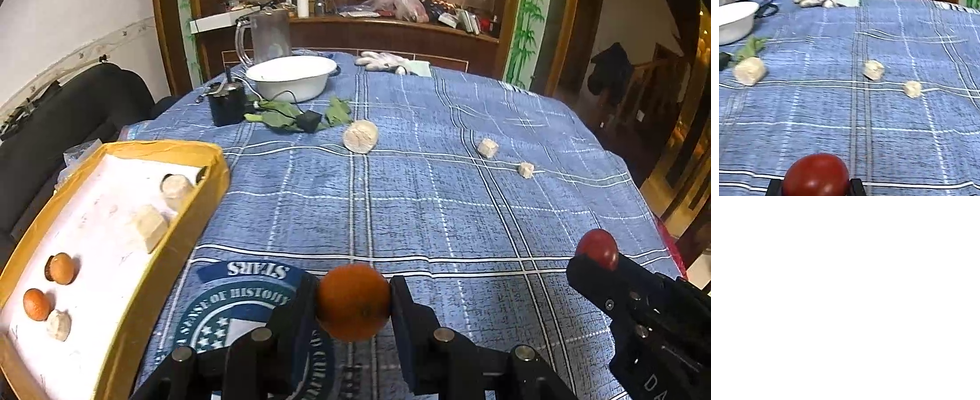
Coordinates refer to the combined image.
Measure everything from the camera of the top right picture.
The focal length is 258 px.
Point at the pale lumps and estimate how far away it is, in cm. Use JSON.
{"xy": [750, 70], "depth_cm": 33.7}
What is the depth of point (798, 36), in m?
0.452
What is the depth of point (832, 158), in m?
0.117
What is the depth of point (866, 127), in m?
0.270
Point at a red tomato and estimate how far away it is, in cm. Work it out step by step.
Position in the image: (816, 185)
Endpoints: (782, 186), (849, 186)
Apparent span = 849 − 782 = 67 px
Physical span ≈ 3.0 cm
Depth = focal length × physical span ÷ apparent span = 258 × 3.0 ÷ 67 = 11.6 cm
